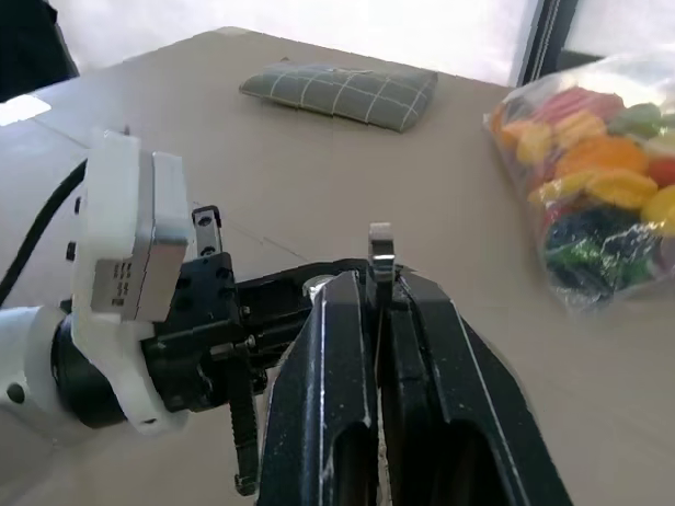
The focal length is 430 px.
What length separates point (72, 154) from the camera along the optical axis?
449 millimetres

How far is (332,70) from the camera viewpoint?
1.663ft

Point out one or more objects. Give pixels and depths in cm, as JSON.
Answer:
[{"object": "spoon", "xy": [379, 246], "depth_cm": 7.5}]

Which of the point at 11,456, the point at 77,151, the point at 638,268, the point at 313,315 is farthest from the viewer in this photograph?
the point at 77,151

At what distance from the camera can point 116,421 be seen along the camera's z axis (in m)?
0.164

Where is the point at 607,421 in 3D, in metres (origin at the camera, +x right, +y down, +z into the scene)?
(0.137, 0.085, 0.219)

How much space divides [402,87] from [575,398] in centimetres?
36.3

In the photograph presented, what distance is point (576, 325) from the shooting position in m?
0.266

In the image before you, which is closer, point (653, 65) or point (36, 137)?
point (653, 65)

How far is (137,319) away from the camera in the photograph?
136 mm

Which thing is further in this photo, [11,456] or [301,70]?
[301,70]

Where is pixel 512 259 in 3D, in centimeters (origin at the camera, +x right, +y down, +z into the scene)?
(12.5, 0.4, 31.2)

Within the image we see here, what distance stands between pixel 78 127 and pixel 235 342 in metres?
0.470

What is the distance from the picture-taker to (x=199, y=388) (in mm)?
153

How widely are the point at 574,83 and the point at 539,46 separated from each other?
13.65 inches

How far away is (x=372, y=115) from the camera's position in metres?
0.463

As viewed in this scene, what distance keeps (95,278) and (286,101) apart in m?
0.421

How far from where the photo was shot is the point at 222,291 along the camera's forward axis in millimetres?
161
